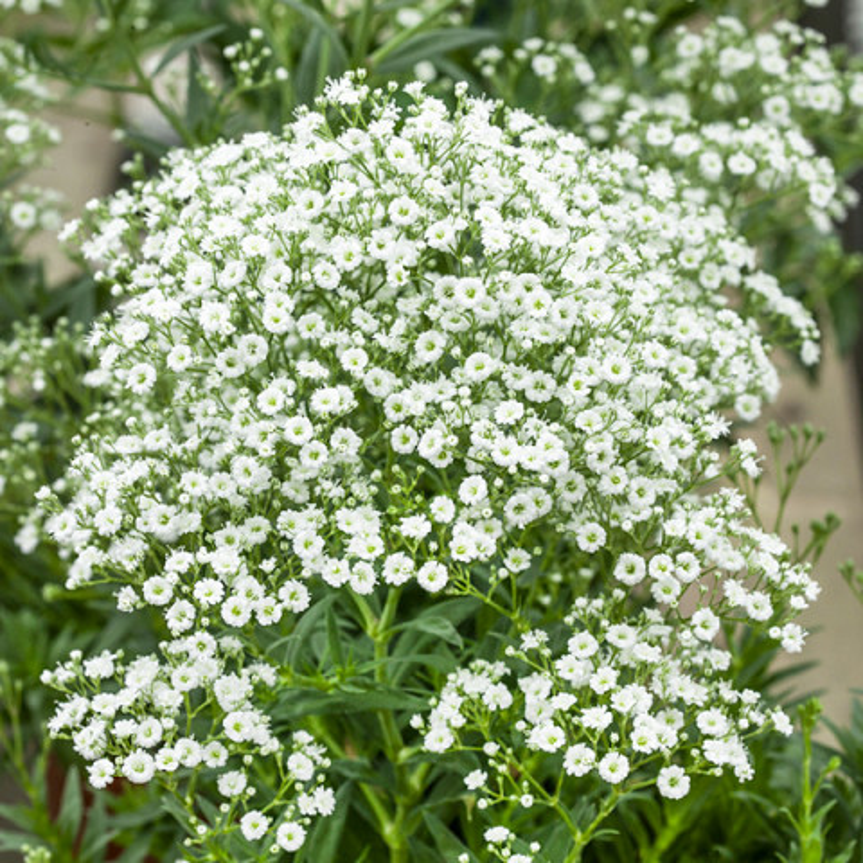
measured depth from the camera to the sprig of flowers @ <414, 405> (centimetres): 41.0
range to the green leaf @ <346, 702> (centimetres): 43.0
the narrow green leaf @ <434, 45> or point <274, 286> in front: point <274, 286>
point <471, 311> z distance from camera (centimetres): 42.2
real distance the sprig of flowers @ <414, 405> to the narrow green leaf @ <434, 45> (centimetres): 16.6
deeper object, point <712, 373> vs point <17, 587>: point <17, 587>
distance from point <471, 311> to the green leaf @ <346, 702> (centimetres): 9.4
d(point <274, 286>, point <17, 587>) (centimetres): 21.4
